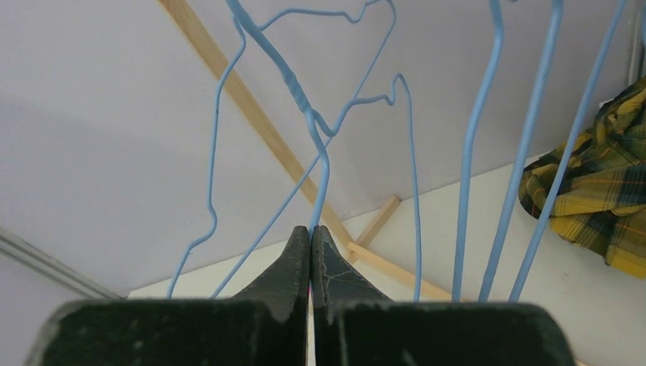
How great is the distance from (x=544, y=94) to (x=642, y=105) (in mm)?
127

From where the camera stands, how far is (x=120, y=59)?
529 mm

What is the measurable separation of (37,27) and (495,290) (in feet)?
2.426

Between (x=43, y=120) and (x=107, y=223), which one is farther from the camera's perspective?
(x=107, y=223)

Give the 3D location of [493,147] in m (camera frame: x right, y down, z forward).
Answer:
(0.296, -0.062, 0.647)

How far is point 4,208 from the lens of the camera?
0.730 metres

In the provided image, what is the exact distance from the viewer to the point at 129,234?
2.590ft

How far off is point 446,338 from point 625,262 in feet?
1.648

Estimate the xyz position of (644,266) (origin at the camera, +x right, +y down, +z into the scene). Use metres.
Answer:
(0.349, 0.091, 0.402)

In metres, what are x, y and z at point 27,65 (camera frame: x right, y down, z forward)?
(-0.433, -0.173, 0.530)

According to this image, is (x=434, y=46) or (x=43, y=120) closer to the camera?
(x=434, y=46)

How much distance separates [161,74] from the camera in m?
0.546

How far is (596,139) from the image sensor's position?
535 mm

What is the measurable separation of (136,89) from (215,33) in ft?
0.522

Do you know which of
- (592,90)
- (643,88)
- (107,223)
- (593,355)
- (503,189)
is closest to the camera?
(593,355)

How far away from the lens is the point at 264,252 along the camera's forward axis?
0.808m

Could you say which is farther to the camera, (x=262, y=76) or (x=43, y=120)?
(x=43, y=120)

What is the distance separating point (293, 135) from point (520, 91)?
1.192 ft

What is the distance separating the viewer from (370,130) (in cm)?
62.2

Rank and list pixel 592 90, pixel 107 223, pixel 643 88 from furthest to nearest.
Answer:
pixel 107 223 > pixel 592 90 > pixel 643 88

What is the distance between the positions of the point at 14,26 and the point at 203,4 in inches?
10.41

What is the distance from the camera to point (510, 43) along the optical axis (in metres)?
0.525

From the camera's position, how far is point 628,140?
45.2 centimetres
